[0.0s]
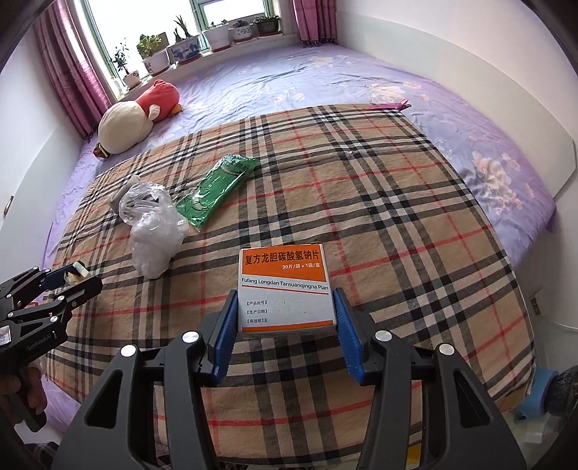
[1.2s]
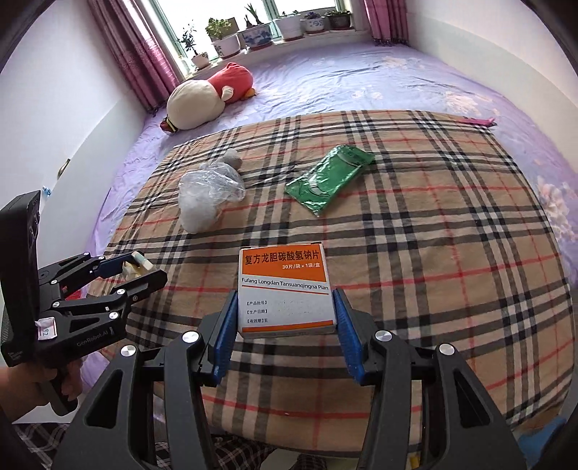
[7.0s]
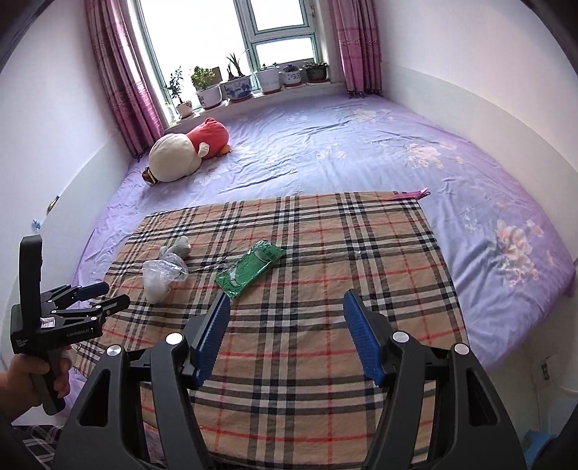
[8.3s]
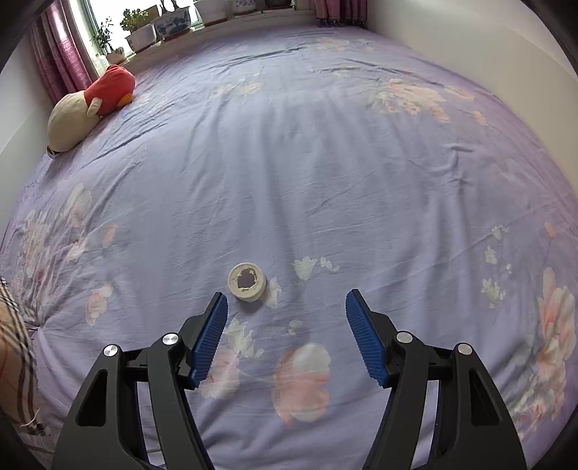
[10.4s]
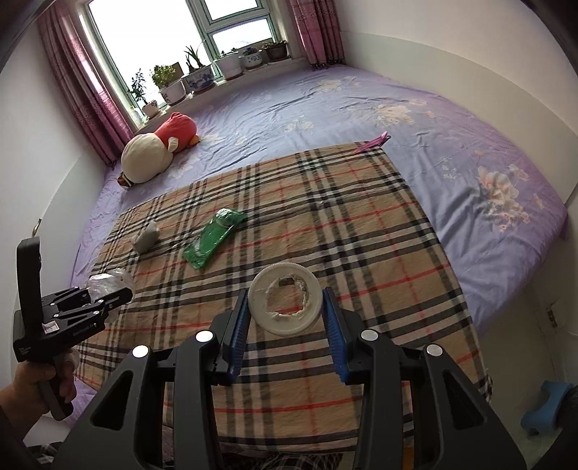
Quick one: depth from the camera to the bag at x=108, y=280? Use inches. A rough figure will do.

About 8 inches.

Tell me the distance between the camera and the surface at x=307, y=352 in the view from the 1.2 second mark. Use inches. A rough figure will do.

About 5 inches.

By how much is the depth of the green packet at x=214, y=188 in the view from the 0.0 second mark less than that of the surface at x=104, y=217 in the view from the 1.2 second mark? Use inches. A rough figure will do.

22 inches.

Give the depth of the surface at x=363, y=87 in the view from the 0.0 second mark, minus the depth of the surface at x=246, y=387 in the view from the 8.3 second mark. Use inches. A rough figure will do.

26 inches.

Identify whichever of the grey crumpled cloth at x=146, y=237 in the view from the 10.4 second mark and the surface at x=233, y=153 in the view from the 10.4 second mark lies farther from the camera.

The surface at x=233, y=153 in the view from the 10.4 second mark.

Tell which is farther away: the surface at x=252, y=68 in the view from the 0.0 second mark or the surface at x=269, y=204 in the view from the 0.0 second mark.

The surface at x=252, y=68 in the view from the 0.0 second mark.

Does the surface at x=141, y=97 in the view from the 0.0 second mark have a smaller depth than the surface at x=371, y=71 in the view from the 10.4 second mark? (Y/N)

Y.

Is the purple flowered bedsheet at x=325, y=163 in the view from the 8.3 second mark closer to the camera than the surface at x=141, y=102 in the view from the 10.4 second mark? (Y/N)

Y.

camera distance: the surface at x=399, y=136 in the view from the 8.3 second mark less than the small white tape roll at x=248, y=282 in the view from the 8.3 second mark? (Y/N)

N.

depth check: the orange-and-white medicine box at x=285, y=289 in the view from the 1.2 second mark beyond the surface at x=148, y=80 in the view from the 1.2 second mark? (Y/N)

N.

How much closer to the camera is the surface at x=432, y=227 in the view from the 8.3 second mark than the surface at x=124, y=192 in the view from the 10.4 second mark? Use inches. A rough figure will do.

31 inches.

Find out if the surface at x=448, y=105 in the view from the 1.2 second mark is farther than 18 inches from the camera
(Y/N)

Y.

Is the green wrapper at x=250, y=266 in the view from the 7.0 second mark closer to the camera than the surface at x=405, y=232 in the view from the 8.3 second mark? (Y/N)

N.

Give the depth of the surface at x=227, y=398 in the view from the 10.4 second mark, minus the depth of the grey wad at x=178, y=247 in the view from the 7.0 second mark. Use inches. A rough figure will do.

-6 inches.

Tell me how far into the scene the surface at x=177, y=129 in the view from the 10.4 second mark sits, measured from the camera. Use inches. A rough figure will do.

About 39 inches.

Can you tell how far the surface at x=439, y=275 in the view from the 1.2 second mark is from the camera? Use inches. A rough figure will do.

About 5 inches.

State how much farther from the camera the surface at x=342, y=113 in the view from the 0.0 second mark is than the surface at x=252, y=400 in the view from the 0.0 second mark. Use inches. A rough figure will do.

About 7 inches.

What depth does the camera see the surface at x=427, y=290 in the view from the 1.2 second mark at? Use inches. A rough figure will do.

About 5 inches.

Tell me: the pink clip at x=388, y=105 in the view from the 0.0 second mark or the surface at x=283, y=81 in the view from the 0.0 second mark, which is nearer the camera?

The pink clip at x=388, y=105 in the view from the 0.0 second mark.

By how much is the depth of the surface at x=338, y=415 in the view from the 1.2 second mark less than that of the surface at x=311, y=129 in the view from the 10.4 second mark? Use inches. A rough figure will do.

31 inches.

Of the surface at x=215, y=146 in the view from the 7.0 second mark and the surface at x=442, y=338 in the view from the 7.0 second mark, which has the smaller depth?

The surface at x=442, y=338 in the view from the 7.0 second mark.

